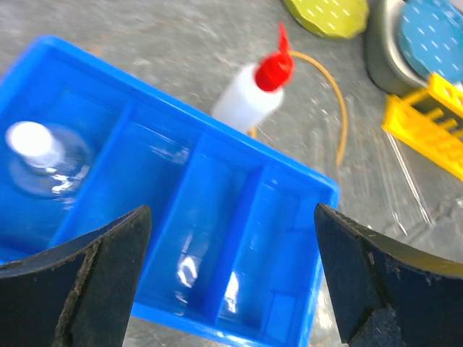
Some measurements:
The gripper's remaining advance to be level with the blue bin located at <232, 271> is 28 millimeters.
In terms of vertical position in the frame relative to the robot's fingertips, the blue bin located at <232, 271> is further down.
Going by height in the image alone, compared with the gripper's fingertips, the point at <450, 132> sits higher.
